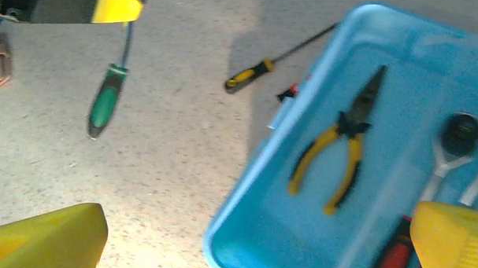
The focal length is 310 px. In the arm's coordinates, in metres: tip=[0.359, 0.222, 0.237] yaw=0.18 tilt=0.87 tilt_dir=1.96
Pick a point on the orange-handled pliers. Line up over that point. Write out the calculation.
Orange-handled pliers: pixel (353, 126)
Going straight down, the gripper lands at: (314, 226)
Gap right in the image ≈ 0.046 m
Gap up in the image ≈ 0.091 m
Image right, in the arm's axes = (cos(yaw), sin(yaw)) = (cos(0.18), sin(0.18)) = (0.984, 0.179)
Image up, in the arm's axes = (-sin(yaw), cos(yaw)) = (-0.179, 0.984)
Move = gap right × image right + gap up × image up = 0.046 × (0.984, 0.179) + 0.091 × (-0.179, 0.984) = (0.029, 0.098) m
Target = tip + move = (0.359, 0.222) + (0.029, 0.098) = (0.388, 0.320) m
Distance to move = √(0.029² + 0.098²) = 0.102 m
Lined up to begin with (within 0.02 m)? 0.102 ≥ 0.02, so no
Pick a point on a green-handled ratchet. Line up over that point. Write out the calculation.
Green-handled ratchet: pixel (106, 101)
Going straight down, the gripper lands at: (314, 226)
Gap right in the image ≈ -0.148 m
Gap up in the image ≈ 0.093 m
Image right, in the arm's axes = (cos(yaw), sin(yaw)) = (cos(0.18), sin(0.18)) = (0.984, 0.179)
Image up, in the arm's axes = (-sin(yaw), cos(yaw)) = (-0.179, 0.984)
Move = gap right × image right + gap up × image up = -0.148 × (0.984, 0.179) + 0.093 × (-0.179, 0.984) = (-0.162, 0.065) m
Target = tip + move = (0.359, 0.222) + (-0.162, 0.065) = (0.197, 0.287) m
Distance to move = √((-0.162)² + 0.065²) = 0.175 m
Lined up to begin with (within 0.02 m)? 0.175 ≥ 0.02, so no
